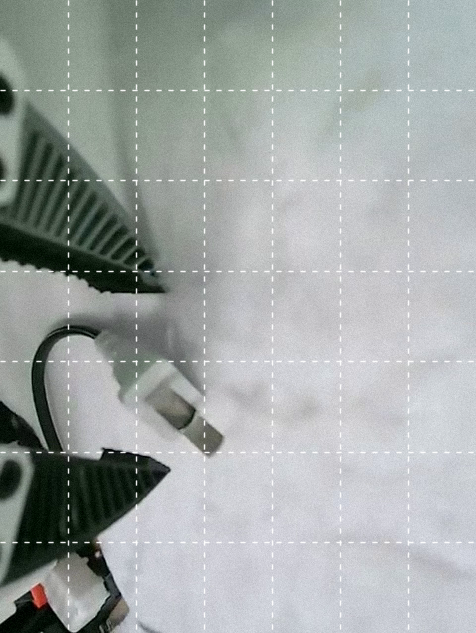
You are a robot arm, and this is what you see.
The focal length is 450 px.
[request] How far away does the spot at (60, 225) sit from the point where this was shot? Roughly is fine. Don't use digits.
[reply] nine centimetres
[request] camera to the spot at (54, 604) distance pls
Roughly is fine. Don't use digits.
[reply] twenty-three centimetres
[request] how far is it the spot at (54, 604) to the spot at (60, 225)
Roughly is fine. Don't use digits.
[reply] twenty-three centimetres
